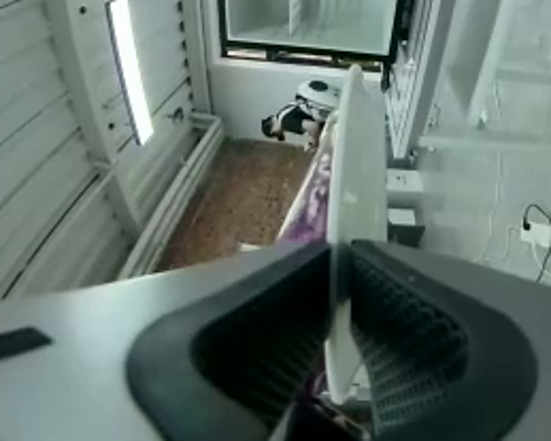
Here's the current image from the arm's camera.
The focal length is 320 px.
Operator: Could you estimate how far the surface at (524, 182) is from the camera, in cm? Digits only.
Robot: 128.7
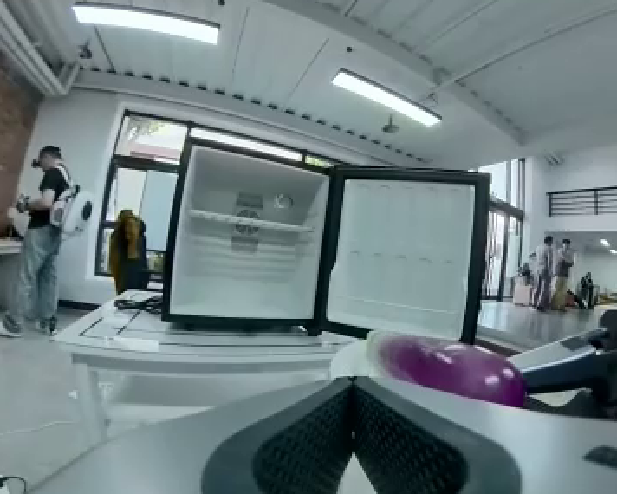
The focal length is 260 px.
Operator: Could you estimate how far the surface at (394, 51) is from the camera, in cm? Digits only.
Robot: 188.5
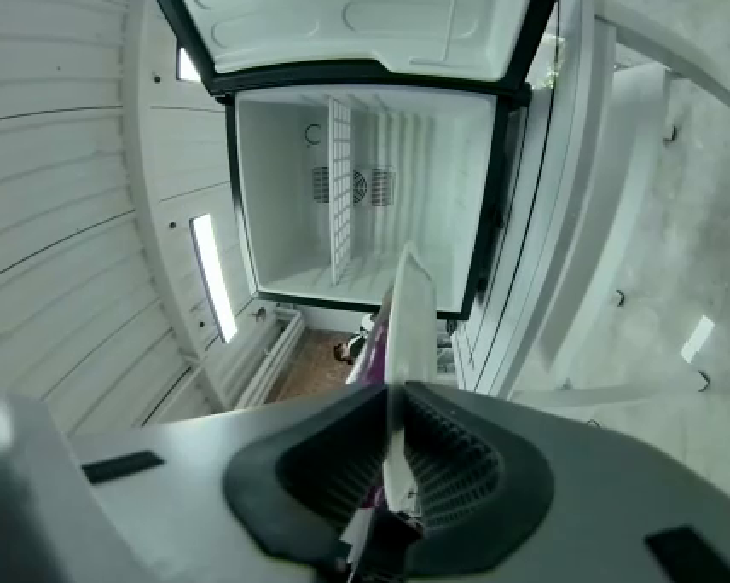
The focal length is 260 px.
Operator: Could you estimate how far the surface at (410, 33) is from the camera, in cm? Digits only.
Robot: 20.2
